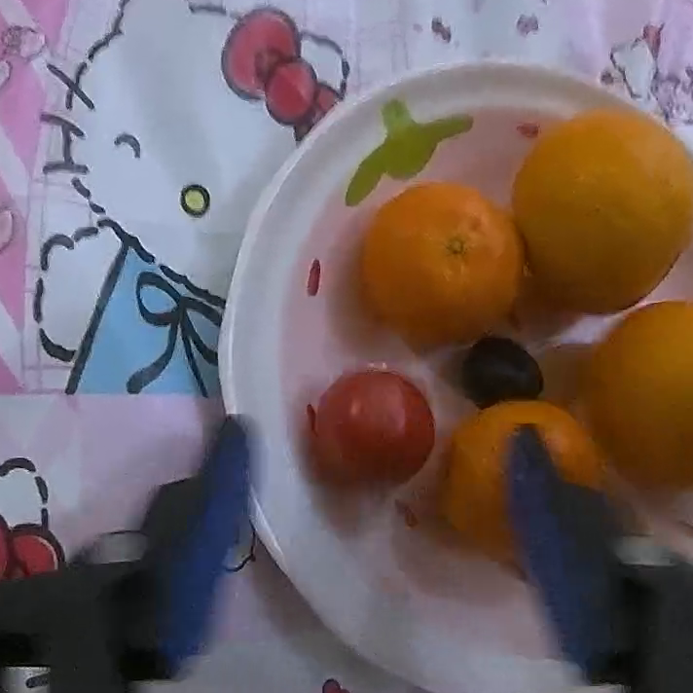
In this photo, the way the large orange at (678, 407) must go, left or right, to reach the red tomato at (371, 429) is left.
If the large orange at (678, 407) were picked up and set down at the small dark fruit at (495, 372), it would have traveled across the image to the left.
